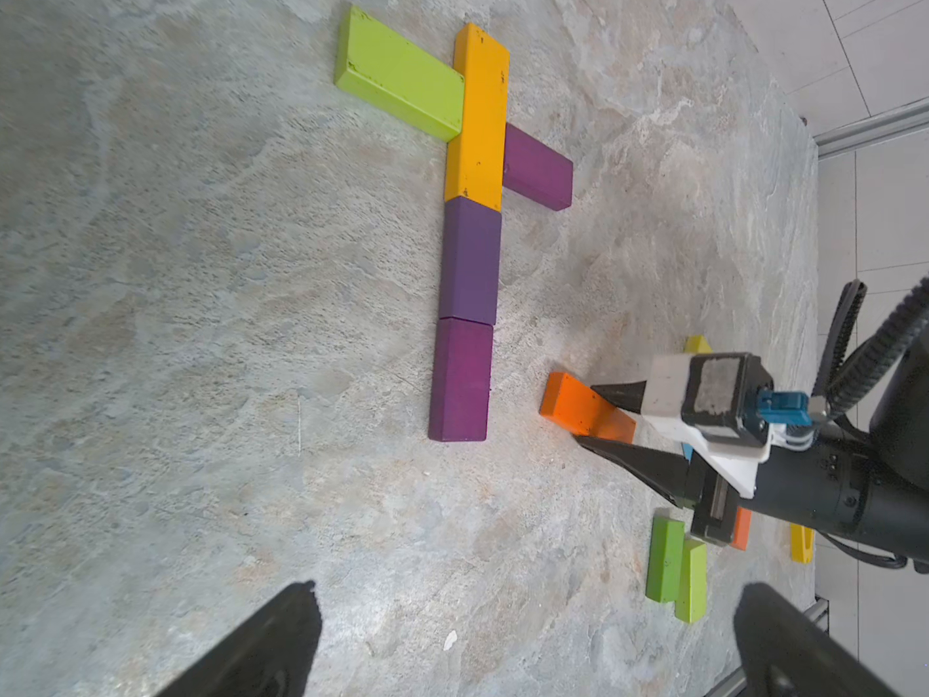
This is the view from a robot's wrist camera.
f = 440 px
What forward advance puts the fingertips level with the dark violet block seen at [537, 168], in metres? approx. 0.221 m
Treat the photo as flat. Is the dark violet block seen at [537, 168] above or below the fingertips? above
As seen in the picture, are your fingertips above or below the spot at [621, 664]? above
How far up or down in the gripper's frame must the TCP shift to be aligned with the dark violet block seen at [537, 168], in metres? 0.059 m up
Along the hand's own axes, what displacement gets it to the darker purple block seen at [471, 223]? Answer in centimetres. 3.1 cm to the left, 3.9 cm up, 17.2 cm forward
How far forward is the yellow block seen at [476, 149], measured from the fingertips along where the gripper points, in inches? approx. 7.5 in
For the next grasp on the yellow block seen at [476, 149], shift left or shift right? left
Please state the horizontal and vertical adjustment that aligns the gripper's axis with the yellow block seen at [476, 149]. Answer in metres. 0.029 m to the left, 0.071 m up
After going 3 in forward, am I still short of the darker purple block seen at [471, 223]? yes
